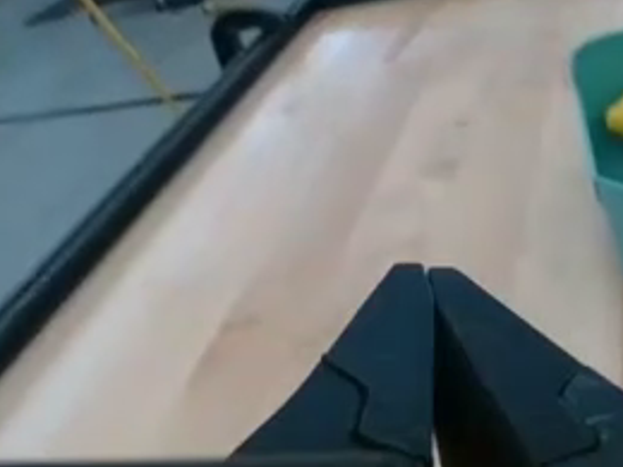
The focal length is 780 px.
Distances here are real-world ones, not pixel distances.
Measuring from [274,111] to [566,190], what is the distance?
258 mm

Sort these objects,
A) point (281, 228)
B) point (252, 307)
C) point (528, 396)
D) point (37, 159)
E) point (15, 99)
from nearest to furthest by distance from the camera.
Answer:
point (528, 396)
point (252, 307)
point (281, 228)
point (37, 159)
point (15, 99)

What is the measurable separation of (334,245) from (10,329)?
176 mm

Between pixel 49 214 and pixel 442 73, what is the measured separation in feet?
6.795

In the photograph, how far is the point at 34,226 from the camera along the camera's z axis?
2367 mm

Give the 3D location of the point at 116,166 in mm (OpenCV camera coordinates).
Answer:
(-633, -223, 2571)

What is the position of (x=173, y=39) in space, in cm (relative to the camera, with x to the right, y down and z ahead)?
(-61.7, -87.9, 349.2)

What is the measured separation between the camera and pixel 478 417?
0.079 metres

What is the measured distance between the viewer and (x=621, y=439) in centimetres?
6.2

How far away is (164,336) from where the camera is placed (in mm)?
397

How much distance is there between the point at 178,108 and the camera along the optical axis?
2797 millimetres

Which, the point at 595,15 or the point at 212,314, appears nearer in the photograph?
the point at 212,314

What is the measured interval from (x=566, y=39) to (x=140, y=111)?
8.428 ft

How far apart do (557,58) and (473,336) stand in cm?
47.2

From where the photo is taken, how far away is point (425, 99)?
0.524 m

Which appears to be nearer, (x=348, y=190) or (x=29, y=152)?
(x=348, y=190)

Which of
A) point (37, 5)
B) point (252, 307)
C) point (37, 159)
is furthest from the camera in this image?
point (37, 5)

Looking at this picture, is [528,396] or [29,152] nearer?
[528,396]

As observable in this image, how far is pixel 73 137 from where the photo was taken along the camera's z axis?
9.524ft

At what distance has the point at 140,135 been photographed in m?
2.740

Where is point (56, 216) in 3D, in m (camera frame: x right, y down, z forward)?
(-0.761, -0.055, 2.385)

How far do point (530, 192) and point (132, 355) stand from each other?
0.710 ft

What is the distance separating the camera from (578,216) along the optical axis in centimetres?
37.0
